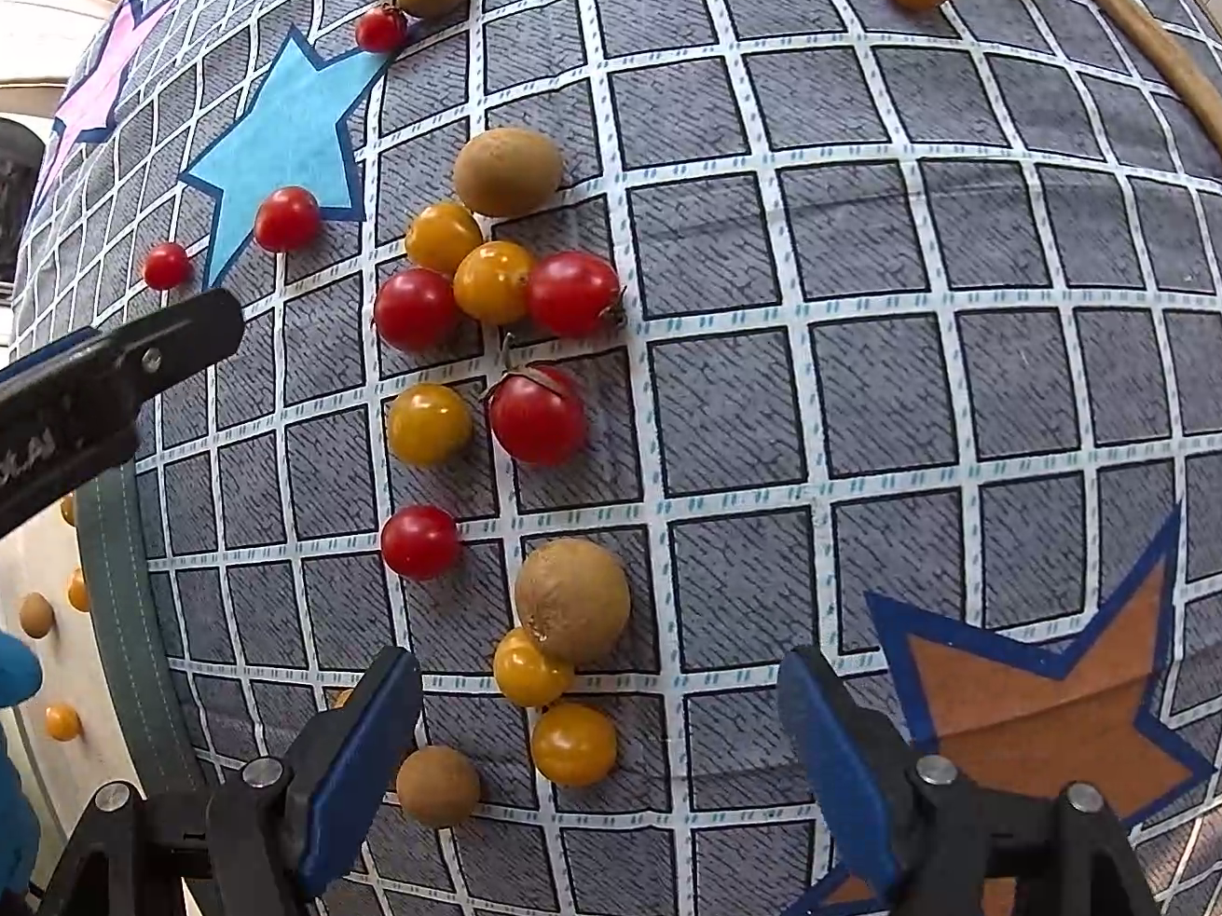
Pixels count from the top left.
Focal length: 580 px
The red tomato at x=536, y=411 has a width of 2cm.
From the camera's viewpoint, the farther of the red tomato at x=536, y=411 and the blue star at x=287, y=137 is the blue star.
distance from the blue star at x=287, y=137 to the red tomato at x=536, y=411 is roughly 16cm
